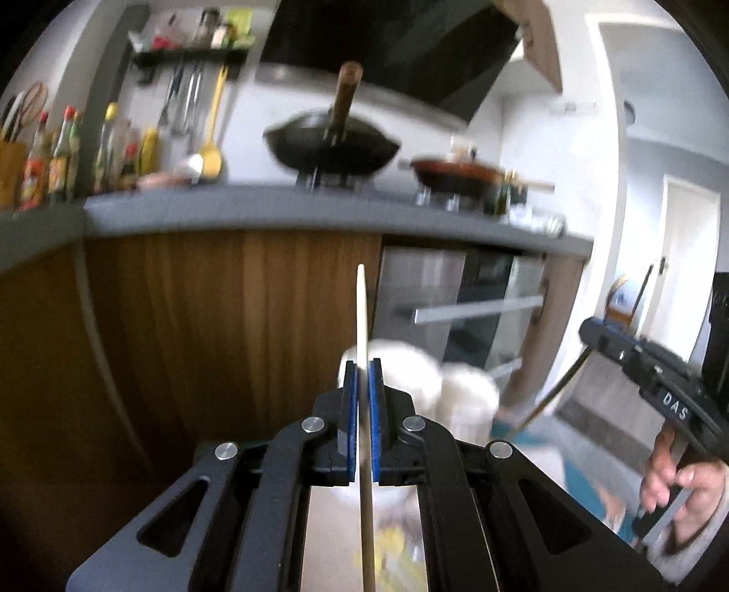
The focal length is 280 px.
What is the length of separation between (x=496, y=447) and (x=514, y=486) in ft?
0.05

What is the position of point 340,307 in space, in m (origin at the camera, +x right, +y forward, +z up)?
(-0.040, 0.455, -0.010)

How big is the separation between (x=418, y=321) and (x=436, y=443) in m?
0.42

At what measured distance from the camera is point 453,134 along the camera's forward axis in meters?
1.08

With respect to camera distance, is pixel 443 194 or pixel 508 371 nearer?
pixel 508 371

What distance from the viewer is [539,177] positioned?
3.493 feet

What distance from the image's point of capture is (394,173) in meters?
1.03

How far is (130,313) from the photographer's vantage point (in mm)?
295

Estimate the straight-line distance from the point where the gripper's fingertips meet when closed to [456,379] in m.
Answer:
0.19

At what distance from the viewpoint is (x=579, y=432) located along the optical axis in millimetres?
934

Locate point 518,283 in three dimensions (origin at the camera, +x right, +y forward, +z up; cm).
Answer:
(41.9, 68.4, 4.9)

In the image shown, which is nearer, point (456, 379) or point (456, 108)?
point (456, 379)

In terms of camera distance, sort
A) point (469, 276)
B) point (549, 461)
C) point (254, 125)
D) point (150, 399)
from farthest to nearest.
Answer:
point (254, 125) > point (469, 276) > point (150, 399) > point (549, 461)

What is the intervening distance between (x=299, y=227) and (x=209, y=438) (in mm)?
413

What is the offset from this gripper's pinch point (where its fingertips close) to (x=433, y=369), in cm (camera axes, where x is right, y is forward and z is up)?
(6.0, 10.2, -2.4)

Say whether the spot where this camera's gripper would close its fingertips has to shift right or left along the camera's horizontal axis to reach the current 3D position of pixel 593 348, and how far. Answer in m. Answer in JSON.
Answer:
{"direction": "right", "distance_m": 0.160}

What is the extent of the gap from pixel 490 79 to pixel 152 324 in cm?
134.9

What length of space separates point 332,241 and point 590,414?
1585 millimetres

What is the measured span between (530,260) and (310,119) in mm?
667

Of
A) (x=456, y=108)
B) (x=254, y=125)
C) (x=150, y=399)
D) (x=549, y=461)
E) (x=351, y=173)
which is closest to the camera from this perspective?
(x=549, y=461)

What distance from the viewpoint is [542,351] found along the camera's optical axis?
94.8cm

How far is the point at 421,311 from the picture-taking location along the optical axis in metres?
0.49

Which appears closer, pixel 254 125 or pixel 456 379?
pixel 456 379

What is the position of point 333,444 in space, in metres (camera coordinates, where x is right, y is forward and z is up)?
(-0.009, 0.075, -0.042)

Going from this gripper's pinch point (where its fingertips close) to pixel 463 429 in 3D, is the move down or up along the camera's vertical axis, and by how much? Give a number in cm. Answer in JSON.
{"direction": "down", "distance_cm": 8.5}

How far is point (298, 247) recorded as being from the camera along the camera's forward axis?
0.39 meters

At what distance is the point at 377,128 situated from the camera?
1.846ft
